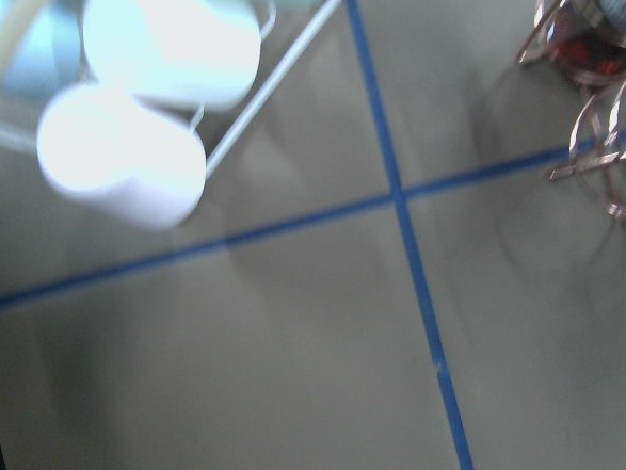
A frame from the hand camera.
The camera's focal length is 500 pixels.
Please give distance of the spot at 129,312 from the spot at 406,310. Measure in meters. roughly 0.222 m
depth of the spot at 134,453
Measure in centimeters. roughly 39.9 cm
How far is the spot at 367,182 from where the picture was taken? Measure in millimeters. roughly 379 mm
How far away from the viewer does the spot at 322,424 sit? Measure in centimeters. roughly 38.1 cm
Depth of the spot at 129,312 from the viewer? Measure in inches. roughly 15.8 in
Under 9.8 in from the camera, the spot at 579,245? no
